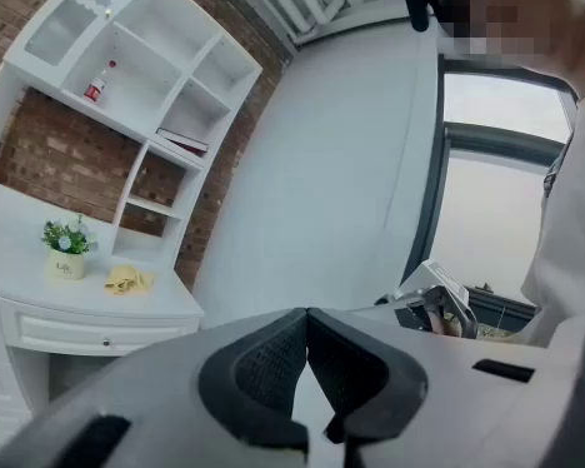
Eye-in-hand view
The camera sees pixel x=461, y=319 at a depth of 11.8 cm.
The camera is separated from pixel x=371, y=172 by 70.8 cm.
In camera coordinates, pixel x=456, y=70 has a depth of 75.0 cm.
The scene depth at pixel x=375, y=149 is 71.5 cm.
